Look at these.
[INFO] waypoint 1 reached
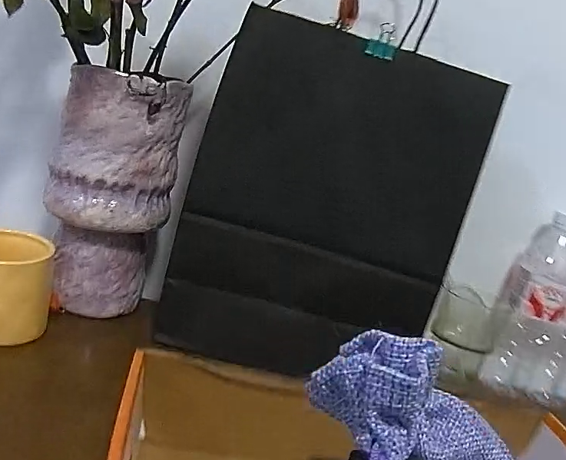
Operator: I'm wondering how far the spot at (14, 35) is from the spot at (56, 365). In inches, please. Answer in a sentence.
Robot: The Euclidean distance from the spot at (56, 365) to the spot at (14, 35) measures 16.1 in.
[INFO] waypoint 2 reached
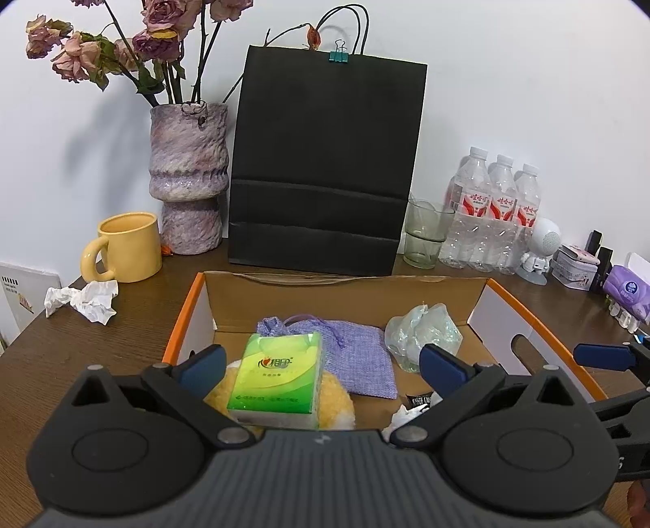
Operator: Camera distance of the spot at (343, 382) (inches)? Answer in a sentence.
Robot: The spot at (343, 382) has a depth from the camera of 10.1 in.
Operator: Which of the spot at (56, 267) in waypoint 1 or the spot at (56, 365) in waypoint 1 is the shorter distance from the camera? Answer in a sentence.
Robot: From the camera's viewpoint, the closer of the spot at (56, 267) in waypoint 1 and the spot at (56, 365) in waypoint 1 is the spot at (56, 365) in waypoint 1.
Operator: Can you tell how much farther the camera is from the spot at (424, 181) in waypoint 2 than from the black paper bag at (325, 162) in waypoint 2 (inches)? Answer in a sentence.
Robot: The front-to-back separation from the black paper bag at (325, 162) in waypoint 2 back to the spot at (424, 181) in waypoint 2 is 4.8 in.
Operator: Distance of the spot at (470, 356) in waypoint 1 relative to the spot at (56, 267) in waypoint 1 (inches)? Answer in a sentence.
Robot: The Euclidean distance from the spot at (56, 267) in waypoint 1 to the spot at (470, 356) in waypoint 1 measures 18.0 in.
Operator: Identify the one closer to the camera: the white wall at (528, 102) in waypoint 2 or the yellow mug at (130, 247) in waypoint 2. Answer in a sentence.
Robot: Measured from the camera, the closer of the white wall at (528, 102) in waypoint 2 and the yellow mug at (130, 247) in waypoint 2 is the yellow mug.
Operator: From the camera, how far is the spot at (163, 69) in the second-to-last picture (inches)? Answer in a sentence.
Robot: The spot at (163, 69) in the second-to-last picture is at a depth of 24.0 in.
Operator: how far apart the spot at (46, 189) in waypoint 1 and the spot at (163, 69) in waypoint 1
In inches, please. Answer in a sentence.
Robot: Going straight from the spot at (46, 189) in waypoint 1 to the spot at (163, 69) in waypoint 1 covers 7.1 in.
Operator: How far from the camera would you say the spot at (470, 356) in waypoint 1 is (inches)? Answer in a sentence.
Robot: Measured from the camera, the spot at (470, 356) in waypoint 1 is 23.8 in away.
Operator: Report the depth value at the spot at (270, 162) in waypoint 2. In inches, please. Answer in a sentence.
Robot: The spot at (270, 162) in waypoint 2 appears at a camera distance of 15.7 in.
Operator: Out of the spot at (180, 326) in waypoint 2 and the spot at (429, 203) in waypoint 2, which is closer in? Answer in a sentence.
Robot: Of the two, the spot at (180, 326) in waypoint 2 and the spot at (429, 203) in waypoint 2, the one nearest the camera is the spot at (180, 326) in waypoint 2.
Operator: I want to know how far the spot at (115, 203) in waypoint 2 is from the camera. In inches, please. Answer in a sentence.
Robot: The range from the camera to the spot at (115, 203) in waypoint 2 is 20.8 in.
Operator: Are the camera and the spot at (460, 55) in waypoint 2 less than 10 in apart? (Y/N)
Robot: N
